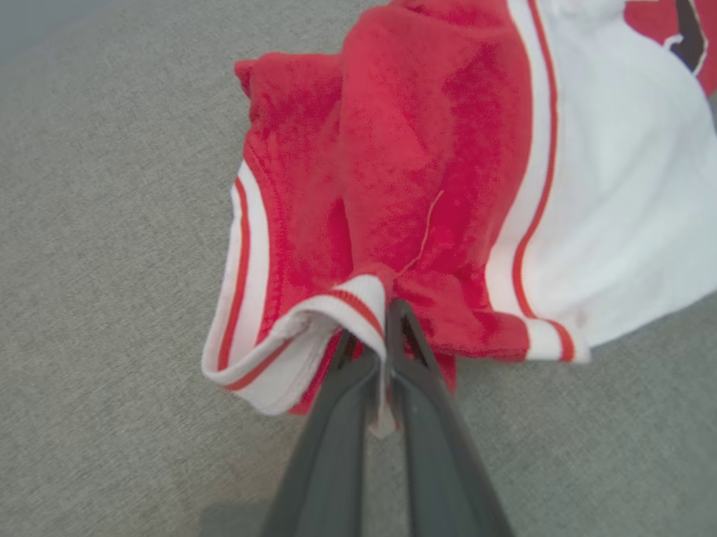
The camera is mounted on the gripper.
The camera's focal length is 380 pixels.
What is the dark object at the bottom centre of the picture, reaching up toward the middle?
It is a gripper with two dark fingers.
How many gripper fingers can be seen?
Two fingers.
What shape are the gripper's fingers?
They are long and narrow, tapering toward their tips.
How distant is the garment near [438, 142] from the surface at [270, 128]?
7.7cm.
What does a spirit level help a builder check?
It helps check whether a surface is perfectly horizontal or vertical.
